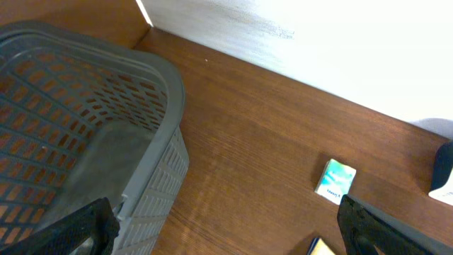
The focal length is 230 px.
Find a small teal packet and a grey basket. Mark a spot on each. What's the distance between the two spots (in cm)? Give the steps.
Small teal packet: pixel (337, 177), depth ≈ 45.6 cm
Grey basket: pixel (81, 83), depth ≈ 40.8 cm
Difference across the image ≈ 51.2 cm
Depth difference = 45.6 - 40.8 = 4.8 cm
Distance = √(difference across the image² + depth difference²) = √(51.2² + 4.8²) = 51.4 cm
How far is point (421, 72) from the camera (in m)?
0.40
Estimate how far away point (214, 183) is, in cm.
49.6
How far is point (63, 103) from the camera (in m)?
0.42
